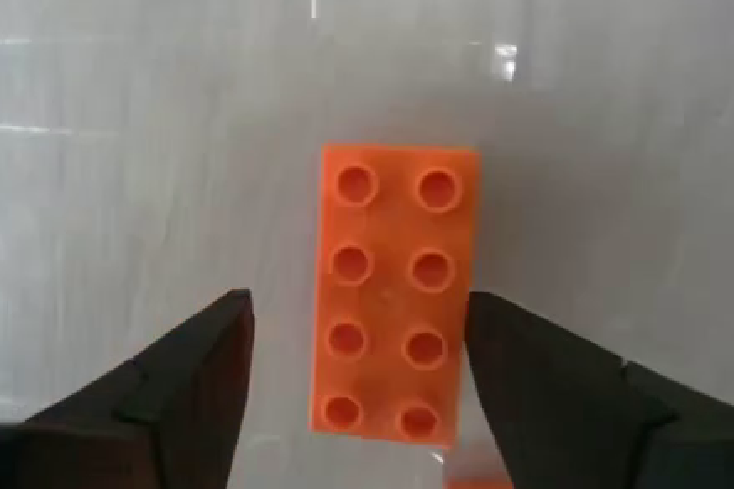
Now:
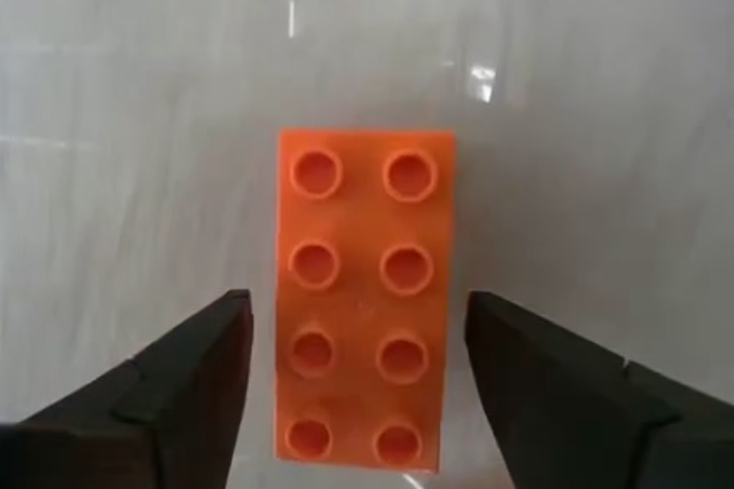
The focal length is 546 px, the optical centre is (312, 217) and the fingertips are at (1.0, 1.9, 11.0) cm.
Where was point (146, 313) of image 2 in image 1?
[190, 299]
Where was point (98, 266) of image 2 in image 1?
[147, 256]
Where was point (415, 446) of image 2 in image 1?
[434, 423]
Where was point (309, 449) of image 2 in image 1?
[342, 421]
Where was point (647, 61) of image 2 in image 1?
[651, 55]
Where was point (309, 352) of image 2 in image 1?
[344, 339]
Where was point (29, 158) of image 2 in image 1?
[71, 151]
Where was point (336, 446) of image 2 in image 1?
[366, 421]
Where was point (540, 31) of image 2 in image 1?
[553, 27]
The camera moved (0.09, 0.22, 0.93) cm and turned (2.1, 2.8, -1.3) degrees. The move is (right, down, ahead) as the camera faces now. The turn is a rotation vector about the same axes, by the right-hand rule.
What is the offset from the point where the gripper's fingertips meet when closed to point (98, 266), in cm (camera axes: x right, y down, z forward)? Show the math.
Same point in image 1: (147, 256)
Lens distortion: small
Without the rotation = (147, 256) rotated by (-2.1, -2.8, 1.3) degrees = (116, 273)
Parallax in x = 116 - 98 = 18 px
Pixels from centre = 116 - 312 = -196 px
Depth = (focal length * move right - pixels from centre * move ahead) / parallax = (546 * 0.09 - (-196) * 0.93) / 18 = (49.14 - (-182.28)) / 18 = 231.42 / 18 = 12.9 cm
Right of the camera = (x - centre x) * depth / focal length = (98 - 312) * 12.9 / 546 = -5.1 cm
Down from the camera = (y - centre y) * depth / focal length = (266 - 217) * 12.9 / 546 = 1.2 cm
From the fingertips = (right, down, depth) - fingertips = (-5.1, 1.2, 12.9) - (1.0, 1.9, 11.0) = (-6.1, -0.7, 1.9) cm
Between the fingers? no
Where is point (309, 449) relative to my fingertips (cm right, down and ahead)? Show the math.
Same point in image 1: (342, 421)
Lens distortion: small
Without the rotation = (342, 421) rotated by (-2.1, -2.8, 1.3) degrees = (311, 444)
Parallax in y = 444 - 449 = -5 px, too small to triangulate
Depth ≈ 9.2 cm
Right of the camera = (x - centre x) * depth / focal length = (309 - 312) * 9.2 / 546 = -0.1 cm
Down from the camera = (y - centre y) * depth / focal length = (449 - 217) * 9.2 / 546 = 3.9 cm
From the fingertips = (right, down, depth) - fingertips = (-0.1, 3.9, 9.2) - (1.0, 1.9, 11.0) = (-1.1, 2.0, -1.8) cm
Between the fingers? maybe
